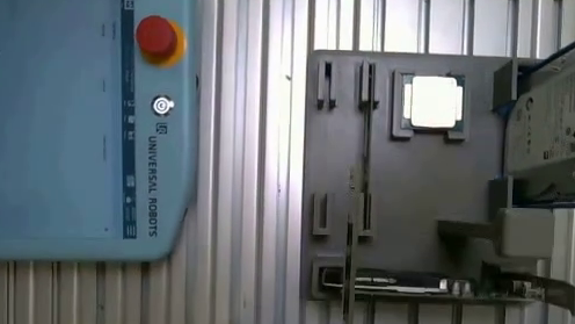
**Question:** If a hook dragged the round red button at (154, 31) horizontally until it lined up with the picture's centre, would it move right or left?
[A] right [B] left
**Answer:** A

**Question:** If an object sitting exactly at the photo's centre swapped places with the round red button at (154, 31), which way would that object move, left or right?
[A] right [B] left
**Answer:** B

